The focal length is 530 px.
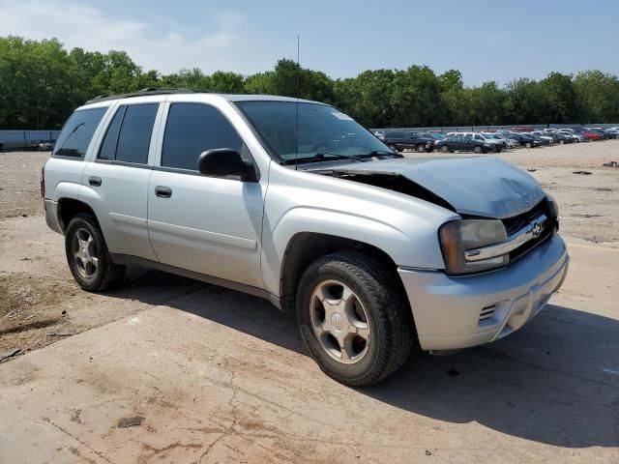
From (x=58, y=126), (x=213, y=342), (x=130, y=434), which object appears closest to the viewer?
(x=130, y=434)

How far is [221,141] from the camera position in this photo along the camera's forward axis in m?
3.99

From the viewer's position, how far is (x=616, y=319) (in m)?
4.50

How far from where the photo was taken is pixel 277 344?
13.3 feet

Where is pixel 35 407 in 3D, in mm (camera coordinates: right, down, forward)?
(-1663, 1065, 3203)

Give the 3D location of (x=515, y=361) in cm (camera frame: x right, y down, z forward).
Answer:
(145, 91, 371)

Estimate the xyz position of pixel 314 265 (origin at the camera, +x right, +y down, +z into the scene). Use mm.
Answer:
(34, 215, 3396)

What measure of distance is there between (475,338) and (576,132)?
7282 cm

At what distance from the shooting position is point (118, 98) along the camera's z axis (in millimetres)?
5109

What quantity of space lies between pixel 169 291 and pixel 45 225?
15.7ft

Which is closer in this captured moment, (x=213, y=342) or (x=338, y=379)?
(x=338, y=379)

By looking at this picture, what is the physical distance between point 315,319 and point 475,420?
1.14 metres

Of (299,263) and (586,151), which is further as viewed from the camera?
(586,151)

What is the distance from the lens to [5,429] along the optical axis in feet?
9.77

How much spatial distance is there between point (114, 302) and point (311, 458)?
3028 millimetres

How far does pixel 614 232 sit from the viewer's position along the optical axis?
27.7ft

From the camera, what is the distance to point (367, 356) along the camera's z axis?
10.5 ft

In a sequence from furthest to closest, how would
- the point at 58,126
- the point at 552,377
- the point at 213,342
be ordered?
1. the point at 58,126
2. the point at 213,342
3. the point at 552,377

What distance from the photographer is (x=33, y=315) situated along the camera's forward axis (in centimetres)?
471

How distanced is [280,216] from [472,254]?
126 cm

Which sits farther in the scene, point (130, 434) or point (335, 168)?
point (335, 168)

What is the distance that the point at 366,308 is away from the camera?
312 centimetres

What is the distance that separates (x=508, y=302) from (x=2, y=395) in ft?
10.4
